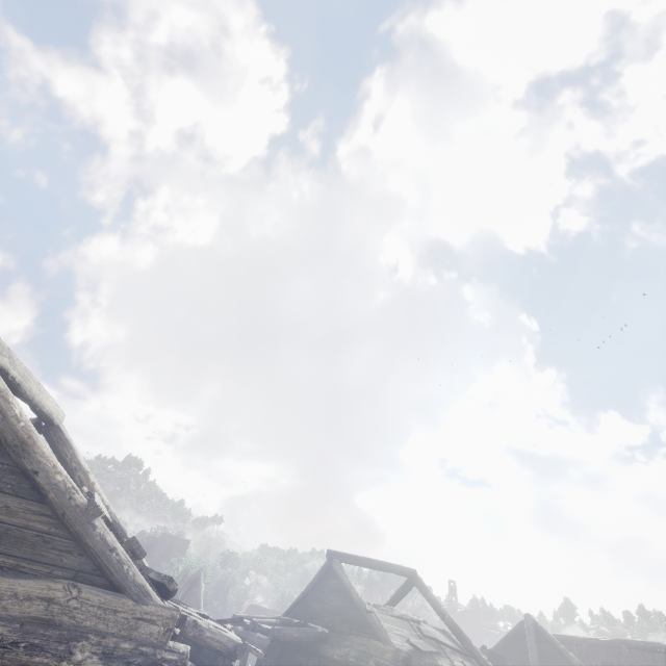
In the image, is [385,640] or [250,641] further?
[250,641]

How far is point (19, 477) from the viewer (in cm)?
453

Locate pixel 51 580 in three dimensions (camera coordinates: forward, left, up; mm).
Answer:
(4184, 3536, -3105)

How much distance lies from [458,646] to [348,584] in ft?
15.7

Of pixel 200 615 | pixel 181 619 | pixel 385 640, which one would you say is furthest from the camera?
pixel 385 640

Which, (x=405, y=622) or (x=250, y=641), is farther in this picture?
(x=250, y=641)

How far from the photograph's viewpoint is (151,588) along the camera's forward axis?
4.69 meters

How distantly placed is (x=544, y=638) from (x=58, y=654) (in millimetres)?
25275

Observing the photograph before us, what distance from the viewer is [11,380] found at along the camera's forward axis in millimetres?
6219

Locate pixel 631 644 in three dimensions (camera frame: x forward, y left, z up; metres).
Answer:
(19.25, -17.23, -18.02)

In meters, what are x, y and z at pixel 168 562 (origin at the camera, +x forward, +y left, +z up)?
(44.09, 21.84, -30.38)

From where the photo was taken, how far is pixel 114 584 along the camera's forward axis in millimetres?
4453

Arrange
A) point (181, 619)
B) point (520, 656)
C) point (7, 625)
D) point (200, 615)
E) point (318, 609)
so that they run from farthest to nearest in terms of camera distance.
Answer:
point (520, 656)
point (318, 609)
point (200, 615)
point (181, 619)
point (7, 625)

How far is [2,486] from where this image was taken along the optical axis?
4414mm

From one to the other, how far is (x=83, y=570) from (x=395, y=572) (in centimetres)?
1630

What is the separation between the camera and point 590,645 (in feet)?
67.6

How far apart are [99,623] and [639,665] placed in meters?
29.0

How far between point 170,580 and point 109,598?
106 centimetres

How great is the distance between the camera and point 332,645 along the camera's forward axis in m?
13.2

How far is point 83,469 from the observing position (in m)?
8.44

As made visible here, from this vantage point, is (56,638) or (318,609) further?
(318,609)

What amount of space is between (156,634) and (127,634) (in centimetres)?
35

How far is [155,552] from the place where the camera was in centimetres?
4384
